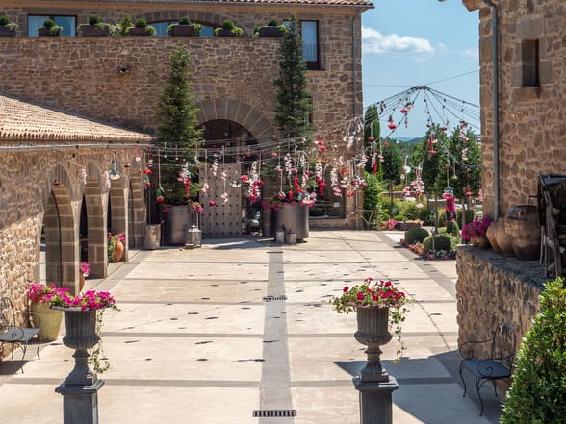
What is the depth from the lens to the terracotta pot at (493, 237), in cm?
1132.8
